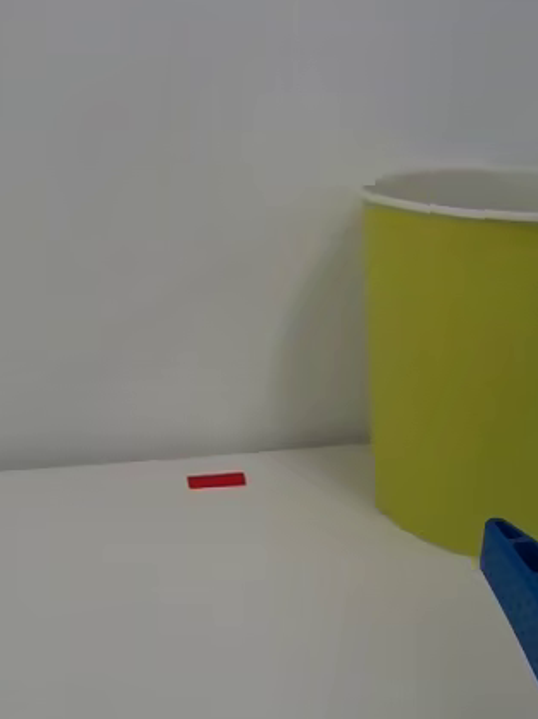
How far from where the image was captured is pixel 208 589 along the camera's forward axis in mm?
424

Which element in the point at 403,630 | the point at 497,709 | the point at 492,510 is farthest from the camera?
the point at 492,510

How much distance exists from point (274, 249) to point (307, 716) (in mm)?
328

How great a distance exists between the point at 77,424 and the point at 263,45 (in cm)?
32.9

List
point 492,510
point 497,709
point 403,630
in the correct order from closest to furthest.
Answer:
point 497,709
point 403,630
point 492,510

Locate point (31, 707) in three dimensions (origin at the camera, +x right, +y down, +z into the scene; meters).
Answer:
(-0.121, 0.177, 0.336)

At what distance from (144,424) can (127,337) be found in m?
0.079

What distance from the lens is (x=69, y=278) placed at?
0.514 meters

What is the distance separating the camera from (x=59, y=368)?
1.768 feet

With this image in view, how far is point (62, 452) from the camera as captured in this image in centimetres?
56.5

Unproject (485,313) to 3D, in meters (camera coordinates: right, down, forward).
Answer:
(0.119, -0.026, 0.376)

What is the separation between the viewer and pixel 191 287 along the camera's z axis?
531mm

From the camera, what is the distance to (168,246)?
51.7 cm

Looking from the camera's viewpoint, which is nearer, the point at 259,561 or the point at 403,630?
the point at 403,630

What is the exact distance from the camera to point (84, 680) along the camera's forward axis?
0.353 metres

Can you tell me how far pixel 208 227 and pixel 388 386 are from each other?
0.185m

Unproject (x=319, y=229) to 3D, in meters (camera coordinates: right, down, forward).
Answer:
(0.039, -0.102, 0.530)

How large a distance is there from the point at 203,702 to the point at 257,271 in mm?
313

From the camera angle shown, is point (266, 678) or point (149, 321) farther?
point (149, 321)

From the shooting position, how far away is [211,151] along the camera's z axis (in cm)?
49.6

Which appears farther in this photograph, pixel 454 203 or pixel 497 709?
pixel 454 203

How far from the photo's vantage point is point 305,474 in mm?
551

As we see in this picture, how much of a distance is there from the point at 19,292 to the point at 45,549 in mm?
195
